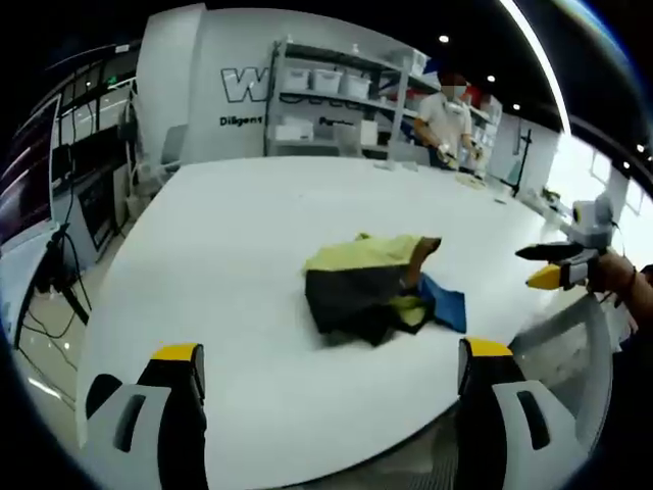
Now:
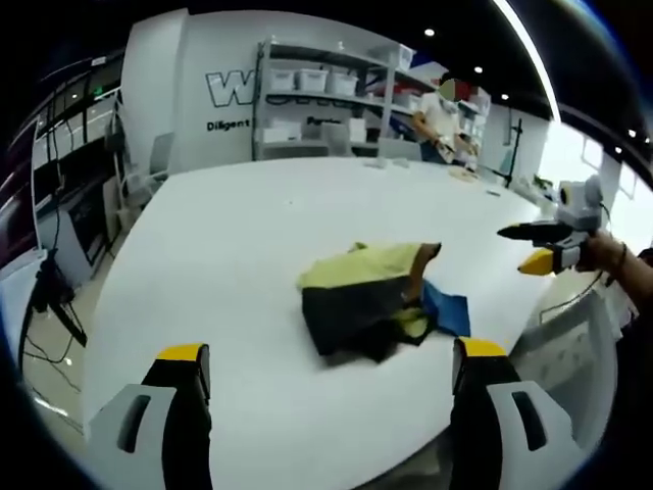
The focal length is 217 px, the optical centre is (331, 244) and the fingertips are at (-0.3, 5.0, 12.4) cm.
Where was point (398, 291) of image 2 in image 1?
[396, 278]
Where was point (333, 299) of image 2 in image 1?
[335, 280]
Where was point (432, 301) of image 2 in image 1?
[430, 292]
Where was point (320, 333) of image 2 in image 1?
[321, 311]
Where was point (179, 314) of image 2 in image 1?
[183, 295]
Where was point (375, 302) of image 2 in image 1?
[375, 286]
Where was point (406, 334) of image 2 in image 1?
[403, 321]
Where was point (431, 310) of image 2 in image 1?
[428, 301]
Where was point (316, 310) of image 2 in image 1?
[318, 291]
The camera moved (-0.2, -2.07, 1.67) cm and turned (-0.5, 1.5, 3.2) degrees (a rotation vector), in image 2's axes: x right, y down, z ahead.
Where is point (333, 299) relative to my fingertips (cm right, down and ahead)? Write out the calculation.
In image 1: (335, 280)
Lens distortion: small
Without the rotation = (335, 280) rotated by (0.5, -1.5, -3.2) degrees = (331, 278)
Disparity in y = 278 - 299 = -21 px
Pixels from centre = 278 - 244 = 34 px
Depth = (focal length * move down - pixels from centre * move ahead) / disparity = (217 * (-2.07) - 34 * 1.67) / (-21) = (-449.19 - 56.78) / (-21) = -505.97 / (-21) = 24.1 cm
Right of the camera = (x - centre x) * depth / focal length = (333 - 331) * 24.1 / 217 = 0.2 cm
Down from the camera = (y - centre y) * depth / focal length = (299 - 244) * 24.1 / 217 = 6.1 cm
From the fingertips = (right, down, depth) - fingertips = (0.2, 6.1, 24.1) - (-0.3, 5.0, 12.4) = (0.5, 1.1, 11.7) cm
Would the fingertips close on that exact spot? no
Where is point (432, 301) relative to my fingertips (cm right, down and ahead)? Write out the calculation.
In image 1: (430, 292)
Lens distortion: too large to triangulate
Depth: about 26.7 cm
Right of the camera: about 13.8 cm
Down from the camera: about 7.8 cm
From the fingertips = (right, down, depth) - fingertips = (13.8, 7.8, 26.7) - (-0.3, 5.0, 12.4) = (14.1, 2.8, 14.3) cm
Would the fingertips close on that exact spot? no
